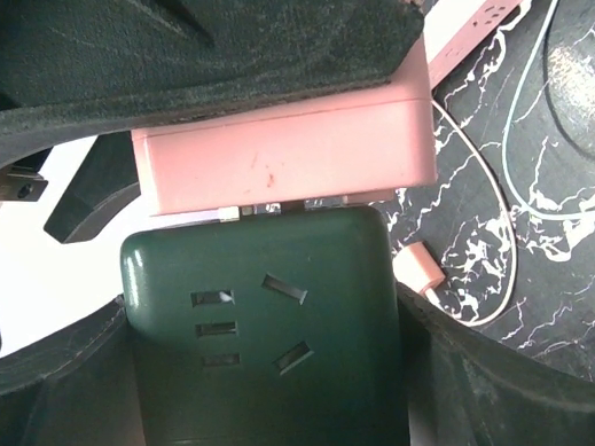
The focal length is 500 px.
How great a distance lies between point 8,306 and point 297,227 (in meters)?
0.773

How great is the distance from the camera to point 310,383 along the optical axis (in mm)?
100

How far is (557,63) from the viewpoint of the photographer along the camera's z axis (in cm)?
32.9

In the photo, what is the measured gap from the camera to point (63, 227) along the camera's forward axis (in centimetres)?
16.7

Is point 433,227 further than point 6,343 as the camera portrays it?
No

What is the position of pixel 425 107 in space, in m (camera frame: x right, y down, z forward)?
(0.024, -0.021, 0.092)

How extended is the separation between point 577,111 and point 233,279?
0.310 meters

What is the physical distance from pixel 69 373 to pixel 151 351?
0.083 feet

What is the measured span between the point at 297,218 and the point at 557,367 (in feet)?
1.222

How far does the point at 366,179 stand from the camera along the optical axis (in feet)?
0.309

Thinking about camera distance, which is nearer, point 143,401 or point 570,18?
point 143,401

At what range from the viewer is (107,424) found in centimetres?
9.2

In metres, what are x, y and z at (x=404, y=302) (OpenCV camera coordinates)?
(0.026, 0.019, 0.122)

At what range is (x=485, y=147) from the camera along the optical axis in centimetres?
39.8

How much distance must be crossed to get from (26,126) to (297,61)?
0.048 meters

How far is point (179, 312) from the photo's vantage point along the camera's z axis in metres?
0.101

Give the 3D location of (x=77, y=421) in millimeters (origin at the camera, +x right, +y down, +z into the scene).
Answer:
(-36, 32, 79)

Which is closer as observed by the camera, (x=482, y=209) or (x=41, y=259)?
(x=482, y=209)

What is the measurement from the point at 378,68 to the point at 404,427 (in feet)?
0.236

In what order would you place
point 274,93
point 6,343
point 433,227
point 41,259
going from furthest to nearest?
point 41,259
point 6,343
point 433,227
point 274,93

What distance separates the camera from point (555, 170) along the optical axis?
350 mm

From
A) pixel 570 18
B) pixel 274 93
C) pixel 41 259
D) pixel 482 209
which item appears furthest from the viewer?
pixel 41 259

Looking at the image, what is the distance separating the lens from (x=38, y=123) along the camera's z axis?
8.4 cm
